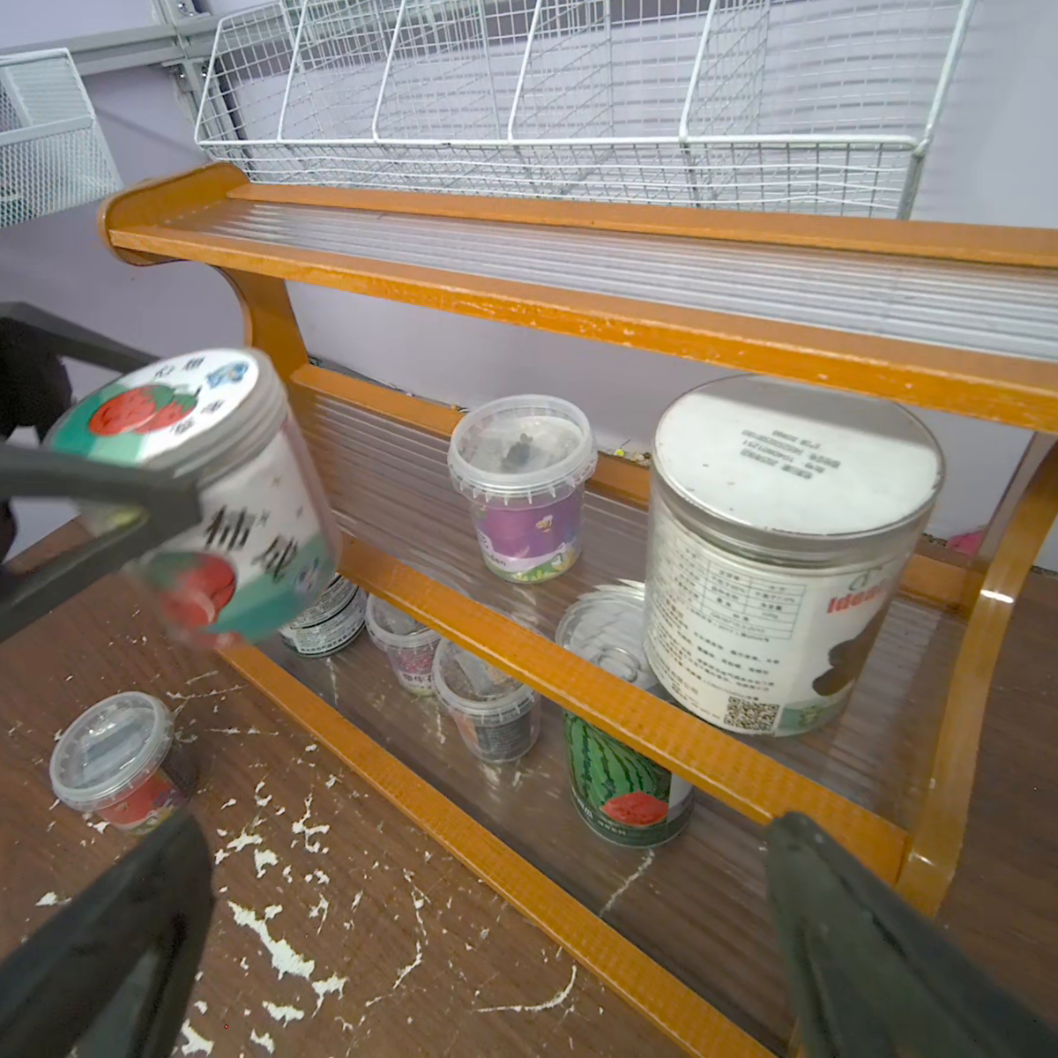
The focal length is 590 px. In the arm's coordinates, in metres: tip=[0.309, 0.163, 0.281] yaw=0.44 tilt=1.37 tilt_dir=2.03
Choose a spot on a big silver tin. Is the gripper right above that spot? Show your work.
Big silver tin: at (788, 550)
Spot straight below the gripper: below the image
Offset right in the image ≈ 0.084 m
Offset up in the image ≈ 0.085 m
Image right, in the arm's axes = (cos(yaw), sin(yaw)) = (cos(0.44), sin(0.44)) = (0.905, 0.426)
Image up, in the arm's axes = (-sin(yaw), cos(yaw)) = (-0.426, 0.905)
Move = offset right × image right + offset up × image up = 0.084 × (0.905, 0.426) + 0.085 × (-0.426, 0.905) = (0.040, 0.113) m
Goal = tip + move = (0.309, 0.163) + (0.040, 0.113) = (0.349, 0.276) m
Distance to move = √(0.040² + 0.113²) = 0.120 m
Lined up (within 0.02 m)? 0.120 ≥ 0.02, so no
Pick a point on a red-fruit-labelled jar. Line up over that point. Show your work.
Red-fruit-labelled jar: at (248, 507)
Spot straight below the gripper: below the image
Offset right in the image ≈ -0.084 m
Offset up in the image ≈ 0.118 m
Image right, in the arm's axes = (cos(yaw), sin(yaw)) = (cos(0.44), sin(0.44)) = (0.905, 0.426)
Image up, in the arm's axes = (-sin(yaw), cos(yaw)) = (-0.426, 0.905)
Move = offset right × image right + offset up × image up = -0.084 × (0.905, 0.426) + 0.118 × (-0.426, 0.905) = (-0.126, 0.071) m
Goal = tip + move = (0.309, 0.163) + (-0.126, 0.071) = (0.183, 0.234) m
Distance to move = √((-0.126)² + 0.071²) = 0.145 m
Lined up before moving (within 0.02 m)? 0.145 ≥ 0.02, so no
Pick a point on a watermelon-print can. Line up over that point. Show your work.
Watermelon-print can: at (625, 787)
Spot straight below the gripper: below the image
Offset right in the image ≈ 0.047 m
Offset up in the image ≈ 0.109 m
Image right, in the arm's axes = (cos(yaw), sin(yaw)) = (cos(0.44), sin(0.44)) = (0.905, 0.426)
Image up, in the arm's axes = (-sin(yaw), cos(yaw)) = (-0.426, 0.905)
Move = offset right × image right + offset up × image up = 0.047 × (0.905, 0.426) + 0.109 × (-0.426, 0.905) = (-0.004, 0.119) m
Goal = tip + move = (0.309, 0.163) + (-0.004, 0.119) = (0.305, 0.282) m
Distance to move = √((-0.004)² + 0.119²) = 0.119 m
Lined up before moving (within 0.02 m)? 0.119 ≥ 0.02, so no
